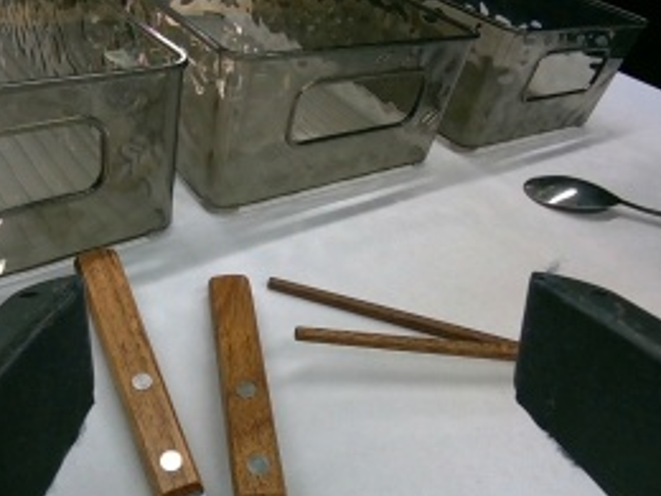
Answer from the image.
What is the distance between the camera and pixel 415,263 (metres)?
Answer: approx. 0.263 metres
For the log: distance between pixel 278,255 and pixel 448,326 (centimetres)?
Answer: approx. 7.8 centimetres
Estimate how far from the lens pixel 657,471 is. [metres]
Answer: approx. 0.069 metres
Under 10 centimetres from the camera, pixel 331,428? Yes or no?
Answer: no
